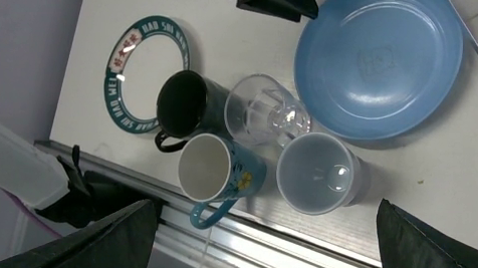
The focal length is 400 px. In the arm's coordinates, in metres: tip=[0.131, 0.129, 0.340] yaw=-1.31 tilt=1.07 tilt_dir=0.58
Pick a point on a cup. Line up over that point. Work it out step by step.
Cup: pixel (237, 167)
Where the gripper would land: (425, 208)
Offset right in the image ≈ -0.190 m
Offset up in the image ≈ 0.048 m
Image right, in the arm's axes = (cos(yaw), sin(yaw)) = (cos(-1.31), sin(-1.31)) = (0.258, -0.966)
Image up, in the arm's axes = (-sin(yaw), cos(yaw)) = (0.966, 0.258)
Move = offset right × image right + offset up × image up = -0.190 × (0.258, -0.966) + 0.048 × (0.966, 0.258) = (-0.003, 0.196) m
Target = tip + move = (0.131, 0.129) + (-0.003, 0.196) = (0.128, 0.325) m
Distance to move = √((-0.003)² + 0.196²) = 0.196 m
Lined up to begin with (within 0.02 m)? 0.196 ≥ 0.02, so no
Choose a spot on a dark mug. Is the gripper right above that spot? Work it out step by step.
Dark mug: pixel (191, 103)
Where the gripper would land: (425, 208)
Offset right in the image ≈ -0.302 m
Offset up in the image ≈ 0.146 m
Image right, in the arm's axes = (cos(yaw), sin(yaw)) = (cos(-1.31), sin(-1.31)) = (0.258, -0.966)
Image up, in the arm's axes = (-sin(yaw), cos(yaw)) = (0.966, 0.258)
Move = offset right × image right + offset up × image up = -0.302 × (0.258, -0.966) + 0.146 × (0.966, 0.258) = (0.063, 0.329) m
Target = tip + move = (0.131, 0.129) + (0.063, 0.329) = (0.194, 0.458) m
Distance to move = √(0.063² + 0.329²) = 0.335 m
Lined up (within 0.02 m)? 0.335 ≥ 0.02, so no
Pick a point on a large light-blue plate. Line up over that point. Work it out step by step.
Large light-blue plate: pixel (378, 59)
Where the gripper would land: (425, 208)
Offset right in the image ≈ -0.048 m
Offset up in the image ≈ 0.181 m
Image right, in the arm's axes = (cos(yaw), sin(yaw)) = (cos(-1.31), sin(-1.31)) = (0.258, -0.966)
Image up, in the arm's axes = (-sin(yaw), cos(yaw)) = (0.966, 0.258)
Move = offset right × image right + offset up × image up = -0.048 × (0.258, -0.966) + 0.181 × (0.966, 0.258) = (0.162, 0.093) m
Target = tip + move = (0.131, 0.129) + (0.162, 0.093) = (0.293, 0.222) m
Distance to move = √(0.162² + 0.093²) = 0.187 m
Lined up to begin with (within 0.02 m)? 0.187 ≥ 0.02, so no
